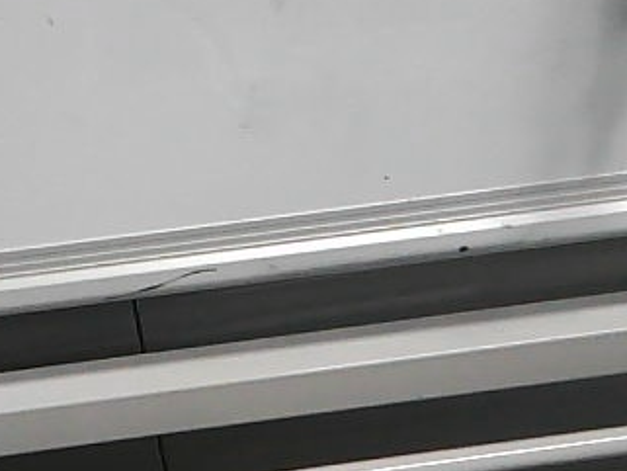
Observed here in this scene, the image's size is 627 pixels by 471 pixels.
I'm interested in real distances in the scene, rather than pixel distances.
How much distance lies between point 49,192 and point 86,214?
12 mm

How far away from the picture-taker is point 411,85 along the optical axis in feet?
0.86

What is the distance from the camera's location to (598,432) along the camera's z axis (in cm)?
35.3

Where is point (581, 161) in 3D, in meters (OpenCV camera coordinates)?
(0.076, -0.021, 0.284)

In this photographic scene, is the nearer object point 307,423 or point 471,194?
point 471,194

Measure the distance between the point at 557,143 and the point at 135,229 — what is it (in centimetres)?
12.2

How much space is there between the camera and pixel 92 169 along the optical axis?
0.26 m

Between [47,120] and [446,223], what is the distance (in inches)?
4.57

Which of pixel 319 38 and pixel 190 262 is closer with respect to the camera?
pixel 319 38

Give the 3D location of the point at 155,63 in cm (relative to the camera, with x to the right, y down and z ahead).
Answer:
(-4.0, -4.4, 24.6)

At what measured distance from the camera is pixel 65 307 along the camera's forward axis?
28.0 centimetres

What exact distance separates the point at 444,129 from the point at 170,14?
0.08 metres

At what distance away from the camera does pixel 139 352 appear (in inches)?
11.91

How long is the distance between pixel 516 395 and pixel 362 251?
0.299 feet

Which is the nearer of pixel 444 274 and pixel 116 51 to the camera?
pixel 116 51

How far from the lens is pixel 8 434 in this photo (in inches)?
11.67

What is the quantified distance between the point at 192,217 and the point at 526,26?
4.05 inches

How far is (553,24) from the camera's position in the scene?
0.26 metres

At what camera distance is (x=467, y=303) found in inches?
12.29

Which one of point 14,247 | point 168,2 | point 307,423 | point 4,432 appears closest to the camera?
point 168,2

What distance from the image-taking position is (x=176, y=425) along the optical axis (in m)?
0.31

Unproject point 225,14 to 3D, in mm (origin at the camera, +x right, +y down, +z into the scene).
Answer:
(-22, -55, 243)

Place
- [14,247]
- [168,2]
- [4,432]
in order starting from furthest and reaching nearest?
[4,432] → [14,247] → [168,2]
